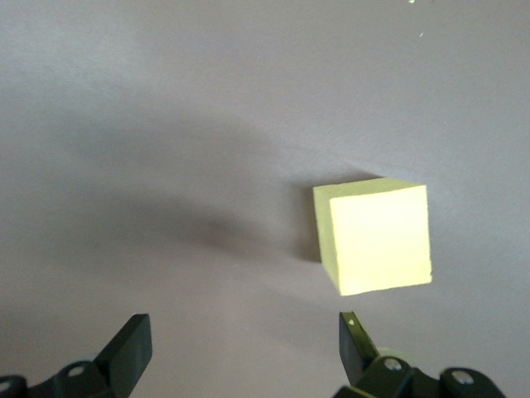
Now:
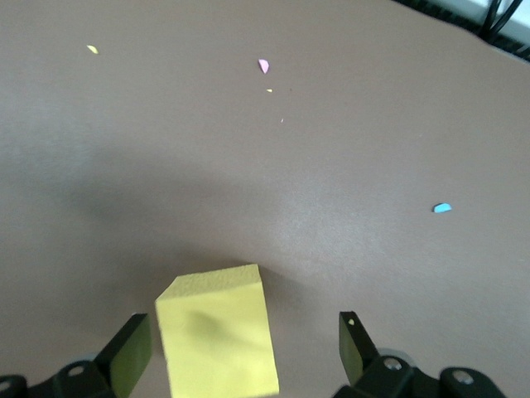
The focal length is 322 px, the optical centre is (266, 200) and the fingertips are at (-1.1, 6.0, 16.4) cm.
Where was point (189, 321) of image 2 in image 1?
[356, 217]
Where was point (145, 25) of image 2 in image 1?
out of view
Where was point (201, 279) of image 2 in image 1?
[351, 187]
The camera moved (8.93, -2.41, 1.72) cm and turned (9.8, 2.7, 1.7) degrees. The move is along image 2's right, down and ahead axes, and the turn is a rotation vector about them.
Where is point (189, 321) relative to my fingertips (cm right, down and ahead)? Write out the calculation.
Same point in image 1: (356, 217)
Lens distortion: small
With the camera's turn undone = (356, 217) rotated by (-9.8, -2.7, -1.7) degrees = (343, 270)
Shift in x = 343 - 189 = 154 px
Pixels from centre = 343 - 266 = 77 px
Depth = (focal length * move right - pixels from centre * move ahead) / shift = (322 * 8.93 - 77 * 1.72) / 154 = (2875.46 - 132.44) / 154 = 2743.02 / 154 = 17.8 cm
Right of the camera = (x - centre x) * depth / focal length = (189 - 266) * 17.8 / 322 = -4.3 cm
Down from the camera = (y - centre y) * depth / focal length = (321 - 200) * 17.8 / 322 = 6.7 cm
Offset = (right, down, depth) - fingertips = (-4.3, 6.7, 17.8) - (-1.1, 6.0, 16.4) = (-3.2, 0.7, 1.4) cm
Between the fingers? maybe
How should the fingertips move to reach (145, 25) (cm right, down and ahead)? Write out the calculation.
Same point in image 1: out of view, so can't triangulate
Depth ≈ 23.7 cm
Right of the camera ≈ -9.1 cm
Down from the camera ≈ -13.0 cm
Offset = (right, down, depth) - fingertips = (-9.1, -13.0, 23.7) - (-1.1, 6.0, 16.4) = (-8.0, -19.0, 7.3) cm
Between the fingers? no
